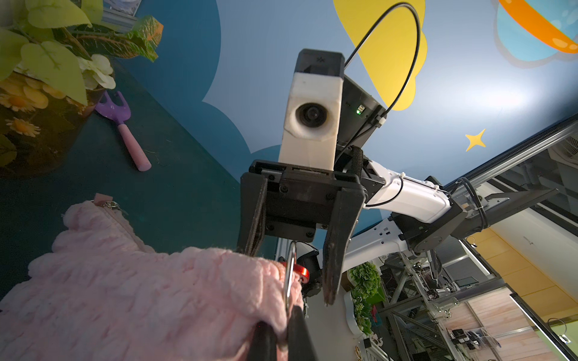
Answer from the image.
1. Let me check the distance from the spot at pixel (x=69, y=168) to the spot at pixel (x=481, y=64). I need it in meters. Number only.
0.899
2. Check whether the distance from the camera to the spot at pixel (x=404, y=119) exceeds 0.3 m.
Yes.
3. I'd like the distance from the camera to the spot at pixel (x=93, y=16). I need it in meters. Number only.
0.238
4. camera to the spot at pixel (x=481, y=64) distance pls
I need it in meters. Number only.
0.510
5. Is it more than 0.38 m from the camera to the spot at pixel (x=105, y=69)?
No.
